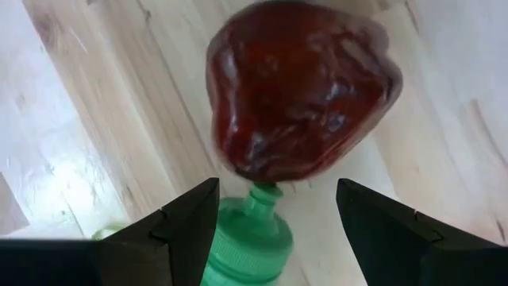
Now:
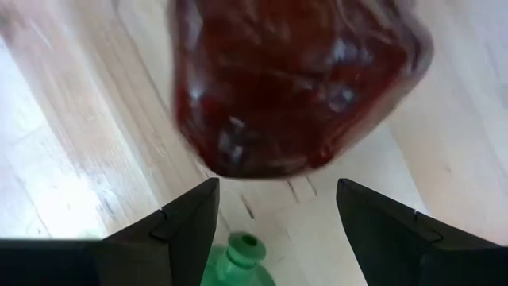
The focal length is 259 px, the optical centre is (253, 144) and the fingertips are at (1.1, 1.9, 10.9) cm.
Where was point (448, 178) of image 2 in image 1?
[416, 176]
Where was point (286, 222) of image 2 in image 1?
[284, 211]
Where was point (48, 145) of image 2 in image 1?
[77, 137]
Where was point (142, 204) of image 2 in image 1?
[160, 191]
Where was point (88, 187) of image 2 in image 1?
[112, 175]
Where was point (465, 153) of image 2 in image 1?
[430, 157]
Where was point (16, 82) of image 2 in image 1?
[52, 81]
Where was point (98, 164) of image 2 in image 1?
[122, 155]
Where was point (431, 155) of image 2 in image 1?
[404, 157]
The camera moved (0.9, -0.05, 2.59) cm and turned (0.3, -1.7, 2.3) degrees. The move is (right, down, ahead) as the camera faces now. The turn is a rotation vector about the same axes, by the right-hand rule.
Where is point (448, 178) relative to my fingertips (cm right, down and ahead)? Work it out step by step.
Same point in image 1: (416, 176)
Lens distortion: small
With the camera's turn undone = (416, 176) rotated by (-0.3, 1.7, -2.3) degrees = (428, 171)
Parallax in x = 428 - 448 = -20 px
Pixels from centre = 428 - 253 = 175 px
Depth = (focal length * move right - pixels from centre * move ahead) / parallax = (259 * 0.9 - 175 * 2.59) / (-20) = (233.1 - 453.25) / (-20) = -220.15 / (-20) = 11.0 cm
Right of the camera = (x - centre x) * depth / focal length = (448 - 253) * 11.0 / 259 = 8.3 cm
Down from the camera = (y - centre y) * depth / focal length = (178 - 144) * 11.0 / 259 = 1.4 cm
Offset = (right, down, depth) - fingertips = (8.3, 1.4, 11.0) - (1.1, 1.9, 10.9) = (7.2, -0.5, 0.1) cm
Between the fingers? no
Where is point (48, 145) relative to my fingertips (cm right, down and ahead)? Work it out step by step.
Same point in image 1: (77, 137)
Lens distortion: small
With the camera's turn undone = (77, 137) rotated by (-0.3, 1.7, -2.3) degrees = (88, 145)
Parallax in x = 88 - 48 = 40 px
Pixels from centre = 88 - 253 = -165 px
Depth = (focal length * move right - pixels from centre * move ahead) / parallax = (259 * 0.9 - (-165) * 2.59) / 40 = (233.1 - (-427.35)) / 40 = 660.45 / 40 = 16.5 cm
Right of the camera: about -13.3 cm
Down from the camera: about 0.1 cm
Offset = (right, down, depth) - fingertips = (-13.3, 0.1, 16.5) - (1.1, 1.9, 10.9) = (-14.4, -1.8, 5.6) cm
Between the fingers? no
